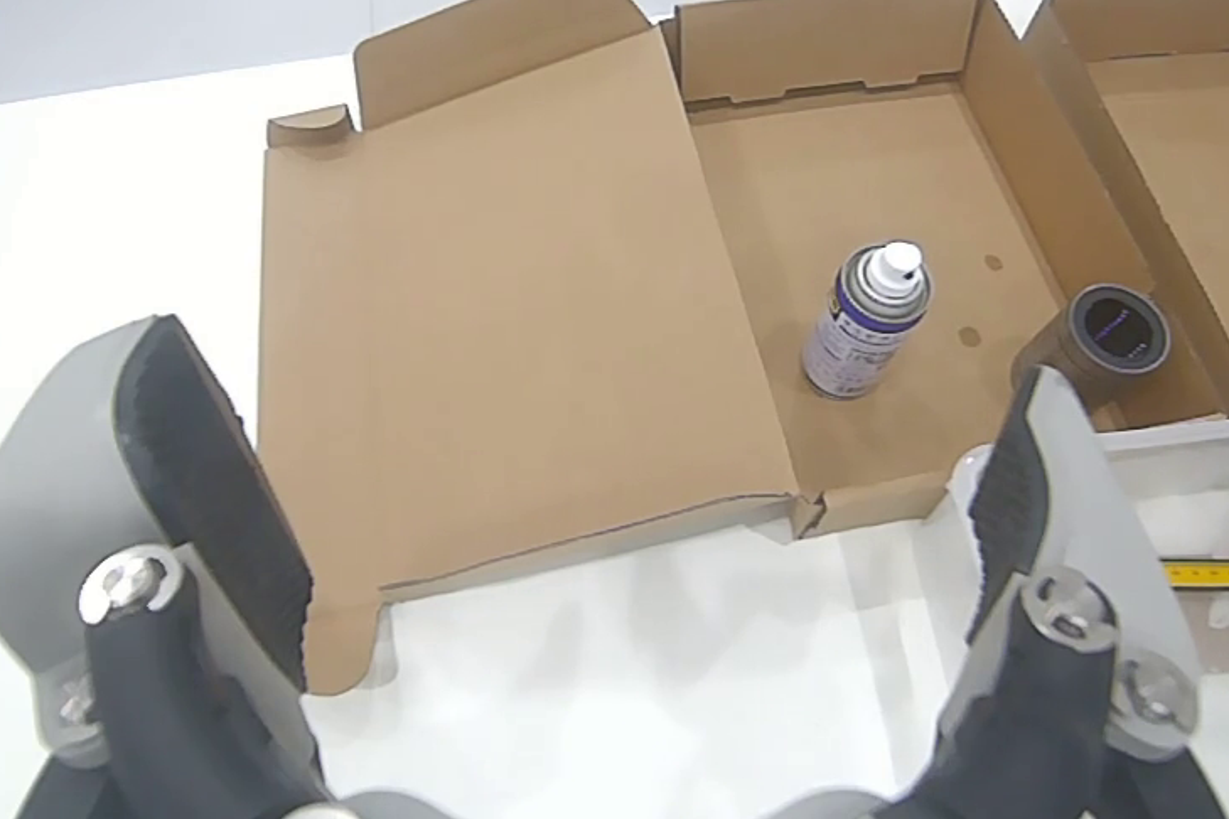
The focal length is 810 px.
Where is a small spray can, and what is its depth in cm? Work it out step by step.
Position in the image: (884, 290)
Opposite edges: (830, 293), (902, 340)
Size in pixels = √((902 - 830)² + (340 - 293)²) = 86 px
Actual size ≈ 4.0 cm
Depth = focal length · actual size / size in pixels = 810 · 4.0 / 86 = 37.7 cm
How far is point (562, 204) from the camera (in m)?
0.463
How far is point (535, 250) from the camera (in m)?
0.455
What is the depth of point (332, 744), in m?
0.374
